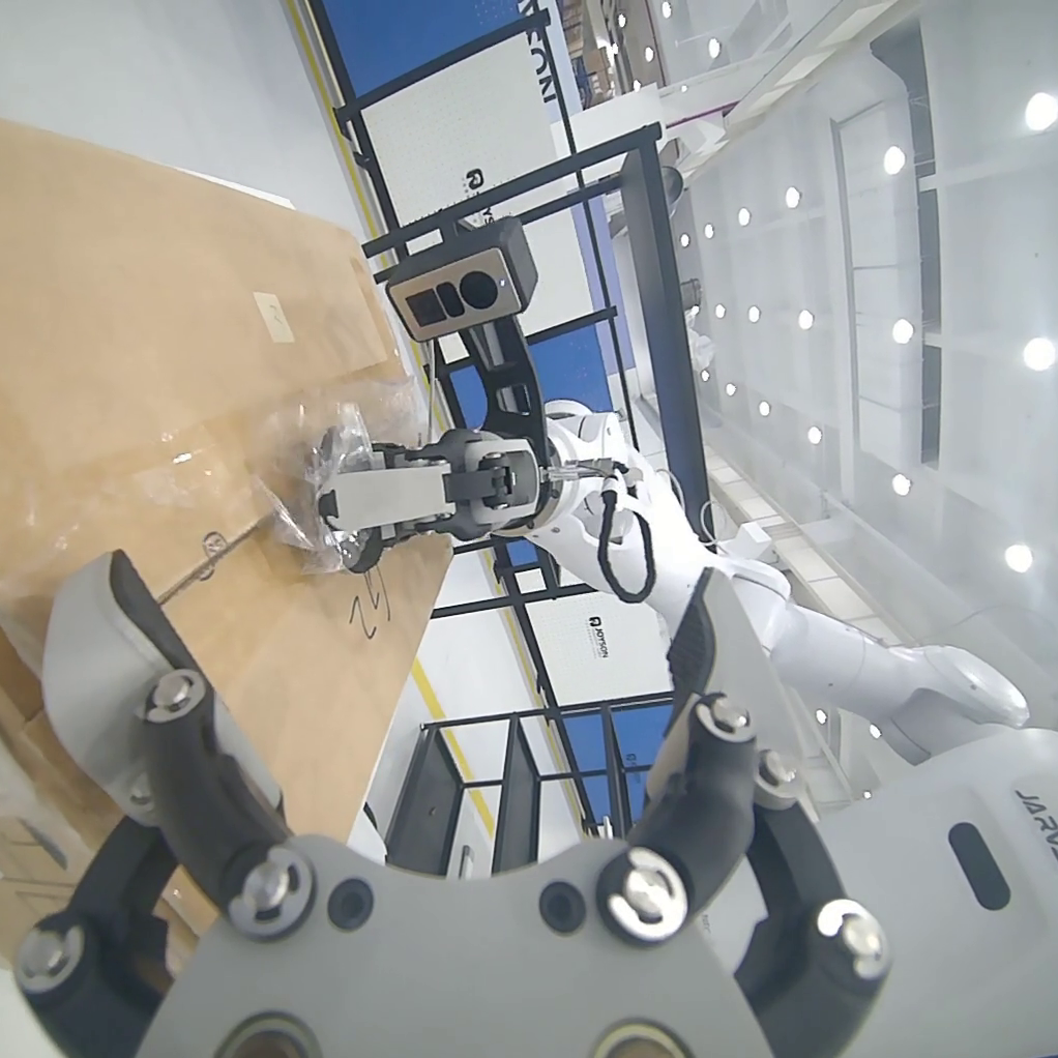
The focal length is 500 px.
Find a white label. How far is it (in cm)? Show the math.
Pixel: (269, 305)
Edge pixels: (264, 293), (284, 342)
Size in the image = sqrt((284 - 264)^2 + (342 - 293)^2) = 53 px
Real size: about 2.0 cm
Distance from the camera = focal length * real size / size in the image = 500 * 2.0 / 53 = 18.9 cm
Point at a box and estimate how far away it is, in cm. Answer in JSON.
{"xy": [67, 340], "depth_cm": 11.3}
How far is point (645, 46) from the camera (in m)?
3.89
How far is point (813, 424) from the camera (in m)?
4.66
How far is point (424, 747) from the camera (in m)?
1.89
